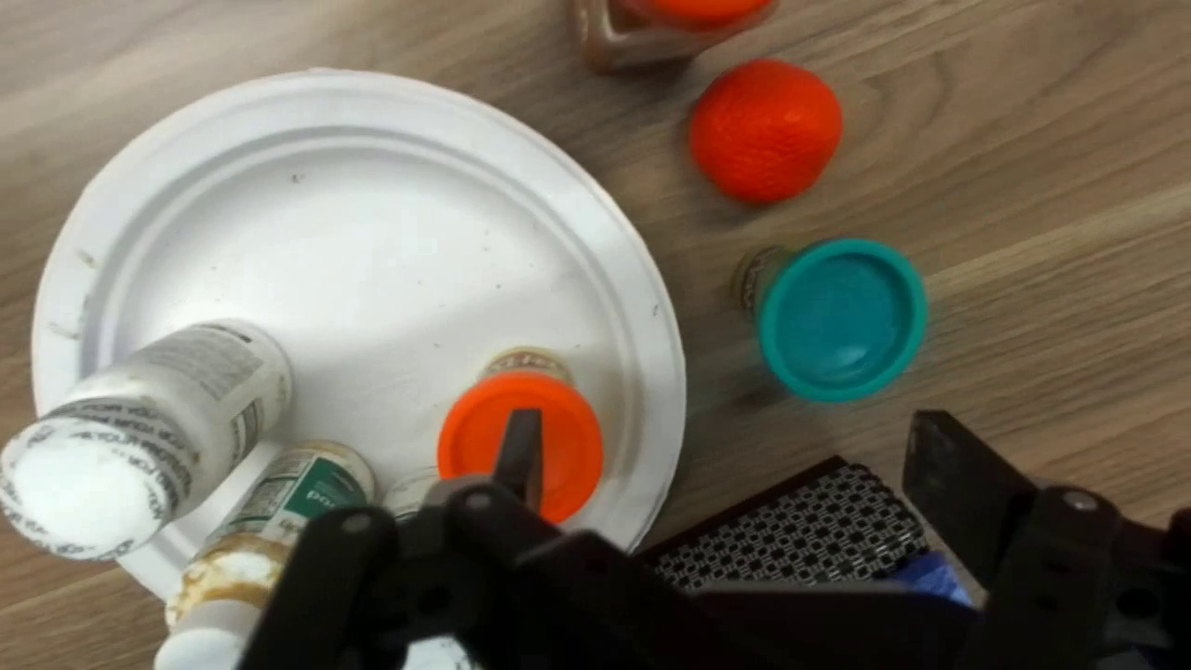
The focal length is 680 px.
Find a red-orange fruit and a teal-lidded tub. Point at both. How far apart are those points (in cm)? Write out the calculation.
Red-orange fruit: pixel (766, 129), depth ≈ 19.5 cm
Teal-lidded tub: pixel (843, 320), depth ≈ 21.2 cm
Gap in the image plane ≈ 6.1 cm
Depth gap = 21.2 - 19.5 = 1.7 cm
Distance = √(gap in the image plane² + depth gap²) = √(6.1² + 1.7²) = 6.3 cm
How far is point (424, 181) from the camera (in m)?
0.230
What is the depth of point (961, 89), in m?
0.241
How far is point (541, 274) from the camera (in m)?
0.245
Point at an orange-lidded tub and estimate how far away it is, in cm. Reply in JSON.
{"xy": [568, 446], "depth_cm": 20.9}
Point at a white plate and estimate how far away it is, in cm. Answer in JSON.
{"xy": [373, 243], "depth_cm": 23.8}
